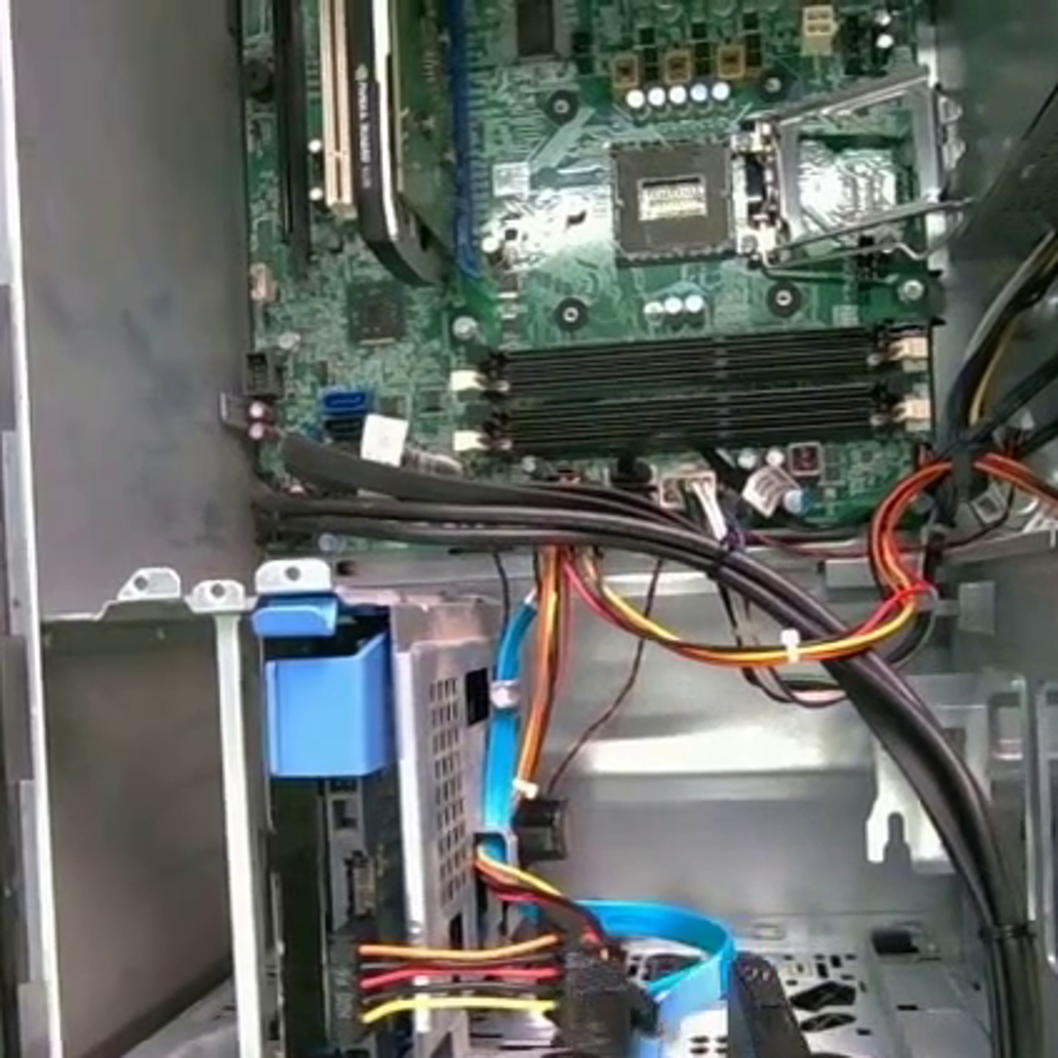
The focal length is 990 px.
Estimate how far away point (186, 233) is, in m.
0.330
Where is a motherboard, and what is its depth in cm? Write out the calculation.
Position in the image: (574, 238)
Edge pixels: (253, 262), (926, 262)
Size in the image = 926 − 253 = 673 px
Physical size ≈ 24.3 cm
Depth = focal length × physical size / size in the image = 990 × 24.3 / 673 = 35.7 cm
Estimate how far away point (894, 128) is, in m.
0.339
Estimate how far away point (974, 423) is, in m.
0.328
